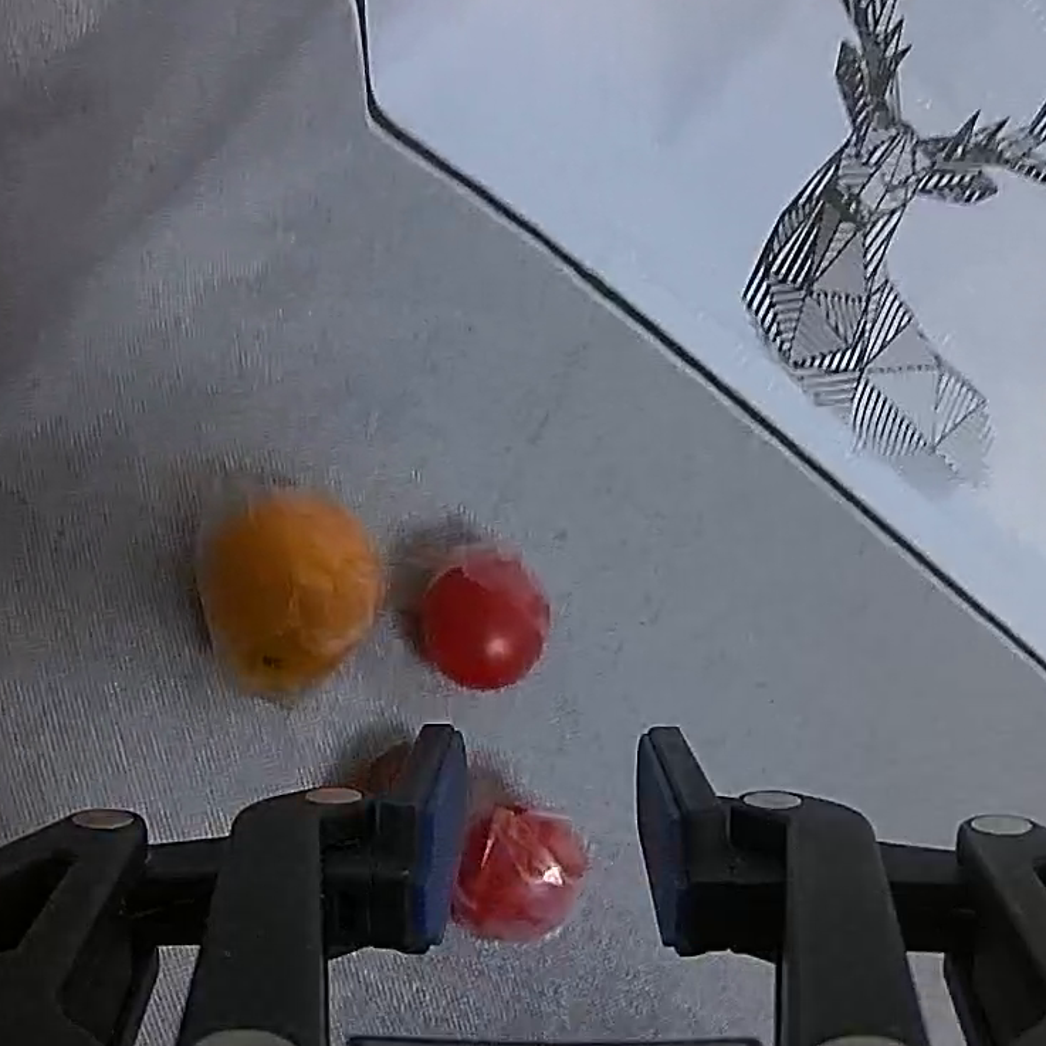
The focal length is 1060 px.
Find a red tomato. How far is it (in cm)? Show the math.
Position in the image: (480, 625)
Endpoints: (431, 570), (531, 670)
Size in the image = sqrt((531 - 431)^2 + (670 - 570)^2) = 141 px
Actual size ≈ 3.2 cm
Depth = focal length * actual size / size in the image = 1060 * 3.2 / 141 = 24.1 cm
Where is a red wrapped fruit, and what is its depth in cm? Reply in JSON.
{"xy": [518, 872], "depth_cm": 21.2}
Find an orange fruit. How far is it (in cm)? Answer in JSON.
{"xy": [288, 591], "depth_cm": 19.9}
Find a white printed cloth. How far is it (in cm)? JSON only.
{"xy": [1018, 145], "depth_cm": 36.3}
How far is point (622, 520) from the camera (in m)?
0.291
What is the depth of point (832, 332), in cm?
35.8
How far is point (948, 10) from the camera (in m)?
0.344
